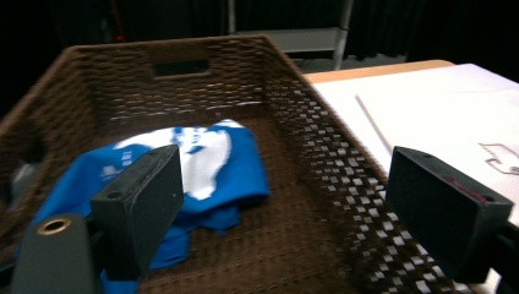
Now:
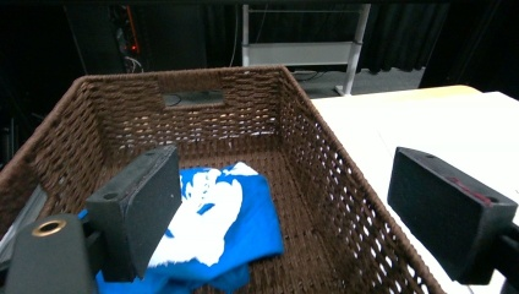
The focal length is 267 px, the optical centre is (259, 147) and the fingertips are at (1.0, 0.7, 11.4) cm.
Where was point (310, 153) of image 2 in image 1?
[295, 114]
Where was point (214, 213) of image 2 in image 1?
[205, 154]
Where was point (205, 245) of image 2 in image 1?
[196, 182]
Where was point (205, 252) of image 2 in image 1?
[196, 189]
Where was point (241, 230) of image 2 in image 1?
[230, 174]
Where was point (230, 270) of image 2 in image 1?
[220, 205]
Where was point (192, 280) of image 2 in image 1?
[185, 216]
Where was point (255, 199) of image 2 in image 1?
[242, 148]
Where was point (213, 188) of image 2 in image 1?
[203, 136]
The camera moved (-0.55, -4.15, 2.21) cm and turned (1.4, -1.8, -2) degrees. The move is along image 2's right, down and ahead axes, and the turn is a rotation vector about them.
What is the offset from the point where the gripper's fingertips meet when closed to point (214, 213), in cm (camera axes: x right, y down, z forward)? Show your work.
In image 1: (205, 154)
Lens distortion: small
Corrected for the turn = (205, 154) rotated by (-1.4, 1.8, 2) degrees = (213, 159)
Shift in y = 159 - 213 = -54 px
Pixels from centre = 159 - 147 = 12 px
Depth = (focal length · move down - pixels from centre · move ahead) / shift = (267 · (-4.15) - 12 · 2.21) / (-54) = (-1108.05 - 26.52) / (-54) = -1134.57 / (-54) = 21.0 cm
Right of the camera = (x - centre x) · depth / focal length = (214 - 259) · 21.0 / 267 = -3.5 cm
Down from the camera = (y - centre y) · depth / focal length = (213 - 147) · 21.0 / 267 = 5.2 cm
From the fingertips = (right, down, depth) - fingertips = (-3.5, 5.2, 21.0) - (1.0, 0.7, 11.4) = (-4.5, 4.5, 9.6) cm
Is that point where the fingertips would close? no
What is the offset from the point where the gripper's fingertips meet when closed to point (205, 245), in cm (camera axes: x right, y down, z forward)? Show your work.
In image 1: (196, 182)
Lens distortion: small
Corrected for the turn = (196, 182) rotated by (-1.4, 1.8, 2) degrees = (203, 186)
Shift in y = 186 - 245 = -59 px
Pixels from centre = 186 - 147 = 39 px
Depth = (focal length · move down - pixels from centre · move ahead) / shift = (267 · (-4.15) - 39 · 2.21) / (-59) = (-1108.05 - 86.19) / (-59) = -1194.24 / (-59) = 20.2 cm
Right of the camera = (x - centre x) · depth / focal length = (205 - 259) · 20.2 / 267 = -4.1 cm
Down from the camera = (y - centre y) · depth / focal length = (245 - 147) · 20.2 / 267 = 7.4 cm
From the fingertips = (right, down, depth) - fingertips = (-4.1, 7.4, 20.2) - (1.0, 0.7, 11.4) = (-5.1, 6.7, 8.8) cm
Is that point where the fingertips would close? no
